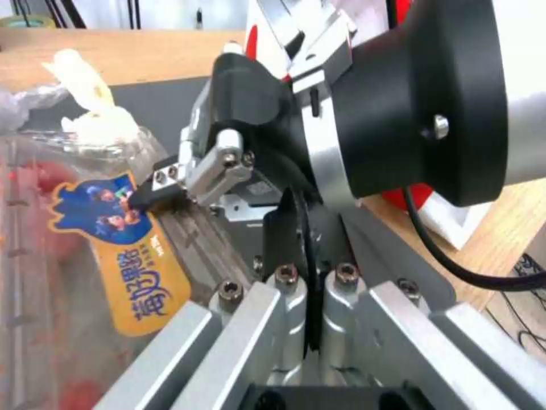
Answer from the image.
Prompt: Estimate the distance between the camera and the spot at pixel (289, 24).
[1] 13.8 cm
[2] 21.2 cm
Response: [1]

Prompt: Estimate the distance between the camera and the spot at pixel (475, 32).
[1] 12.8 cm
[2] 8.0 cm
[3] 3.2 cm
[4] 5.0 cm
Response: [2]

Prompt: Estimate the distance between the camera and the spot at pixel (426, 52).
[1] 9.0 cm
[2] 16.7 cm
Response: [1]

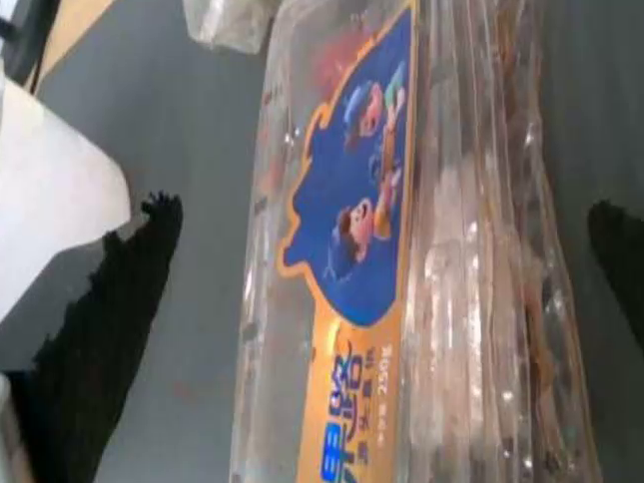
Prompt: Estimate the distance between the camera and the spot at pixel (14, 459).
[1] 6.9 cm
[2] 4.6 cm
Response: [1]

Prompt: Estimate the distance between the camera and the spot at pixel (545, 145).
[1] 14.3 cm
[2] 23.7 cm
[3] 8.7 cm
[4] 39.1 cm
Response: [1]

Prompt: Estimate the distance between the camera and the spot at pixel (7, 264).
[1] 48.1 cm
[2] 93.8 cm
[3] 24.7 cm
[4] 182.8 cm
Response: [3]

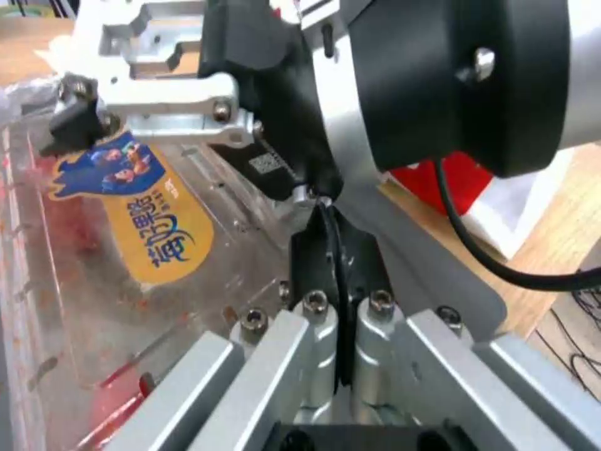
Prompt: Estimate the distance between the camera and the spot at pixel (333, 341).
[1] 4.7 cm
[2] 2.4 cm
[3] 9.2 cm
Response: [3]

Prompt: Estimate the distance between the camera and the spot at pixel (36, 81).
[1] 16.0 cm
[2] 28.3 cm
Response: [2]

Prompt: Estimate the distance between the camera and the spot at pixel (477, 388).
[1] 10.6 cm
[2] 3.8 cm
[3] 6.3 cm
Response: [3]

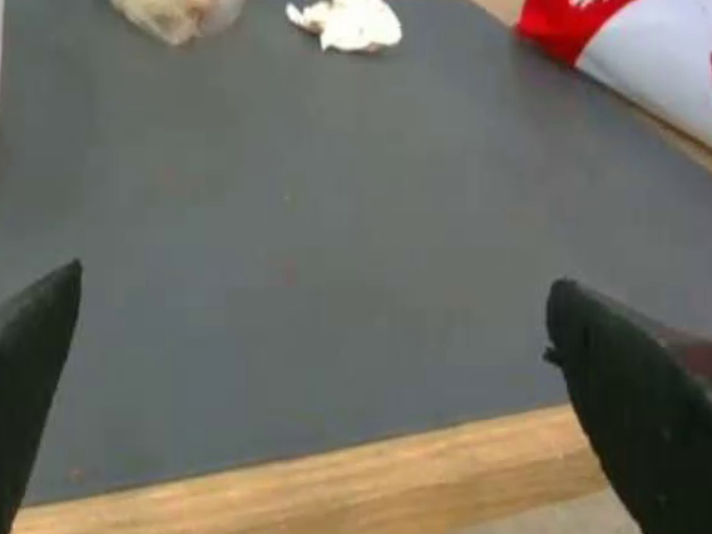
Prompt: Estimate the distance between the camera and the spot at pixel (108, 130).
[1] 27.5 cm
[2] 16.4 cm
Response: [1]

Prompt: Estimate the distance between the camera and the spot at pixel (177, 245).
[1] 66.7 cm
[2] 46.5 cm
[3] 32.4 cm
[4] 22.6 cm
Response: [4]

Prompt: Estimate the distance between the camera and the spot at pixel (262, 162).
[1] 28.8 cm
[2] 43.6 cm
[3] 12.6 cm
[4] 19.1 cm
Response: [1]

